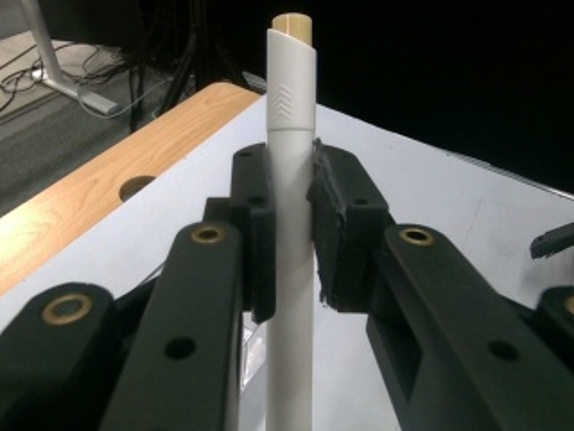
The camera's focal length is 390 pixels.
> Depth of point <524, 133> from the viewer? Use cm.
90 cm
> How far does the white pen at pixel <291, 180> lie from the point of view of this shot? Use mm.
112 mm
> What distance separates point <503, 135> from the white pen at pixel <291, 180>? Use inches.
38 in
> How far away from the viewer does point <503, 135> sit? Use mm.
926 mm
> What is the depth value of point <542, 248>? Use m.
0.34 m
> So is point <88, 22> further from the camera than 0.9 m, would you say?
yep
